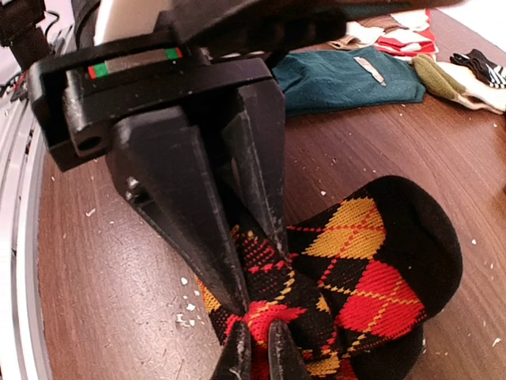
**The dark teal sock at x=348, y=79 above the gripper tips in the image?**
Yes

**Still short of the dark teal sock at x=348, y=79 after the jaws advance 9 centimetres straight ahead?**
Yes

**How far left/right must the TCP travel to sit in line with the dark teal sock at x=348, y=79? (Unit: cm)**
7.8 centimetres to the right

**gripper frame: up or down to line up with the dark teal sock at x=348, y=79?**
Up

